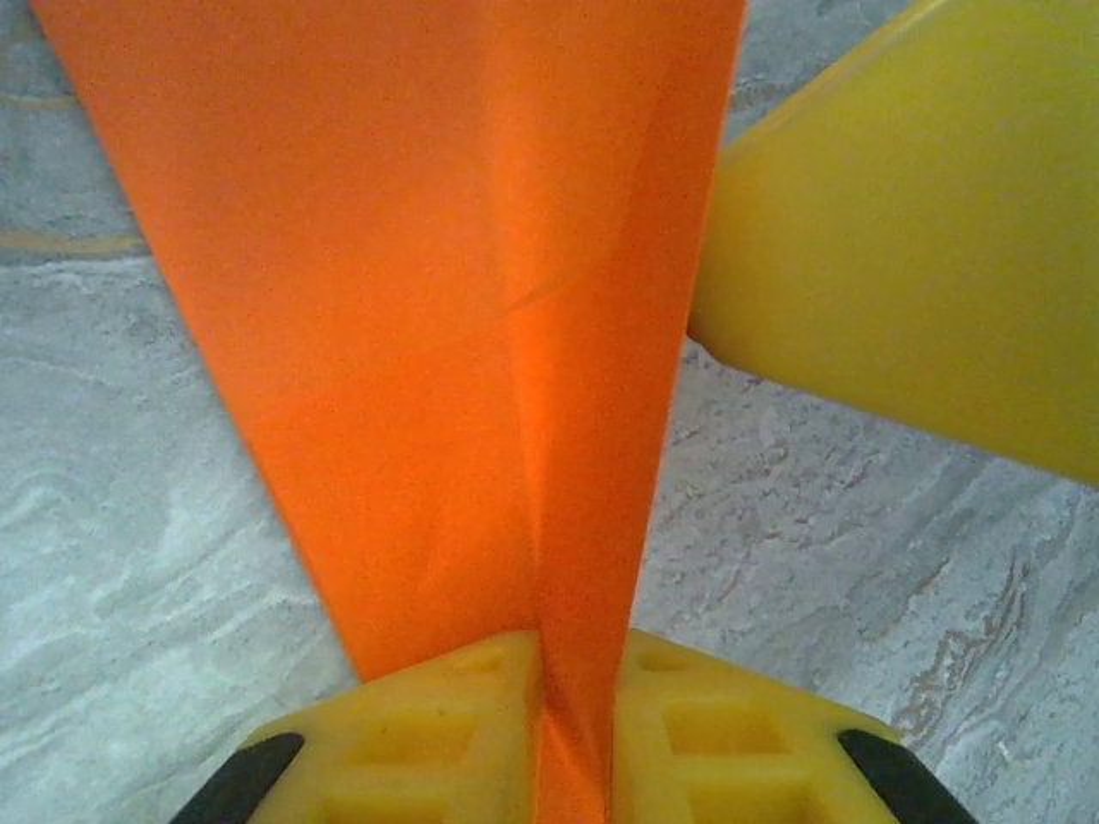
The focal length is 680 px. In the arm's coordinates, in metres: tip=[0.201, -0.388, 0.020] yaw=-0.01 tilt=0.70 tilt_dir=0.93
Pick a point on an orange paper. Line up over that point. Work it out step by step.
Orange paper: at (431, 309)
Going straight down, the gripper lands at: (567, 666)
Offset right in the image ≈ -0.020 m
Offset up in the image ≈ 0.048 m
Image right, in the arm's axes = (cos(yaw), sin(yaw)) = (cos(-0.01), sin(-0.01)) = (1.000, -0.010)
Image up, in the arm's axes = (-sin(yaw), cos(yaw)) = (0.010, 1.000)
Move = offset right * image right + offset up * image up = -0.020 * (1.000, -0.010) + 0.048 * (0.010, 1.000) = (-0.020, 0.048) m
New position = tip + move = (0.201, -0.388) + (-0.020, 0.048) = (0.181, -0.340) m
Length of the move = sqrt((-0.020)^2 + 0.048^2) = 0.052 m
Lined up already (within 0.02 m)? 0.052 >= 0.02, so no
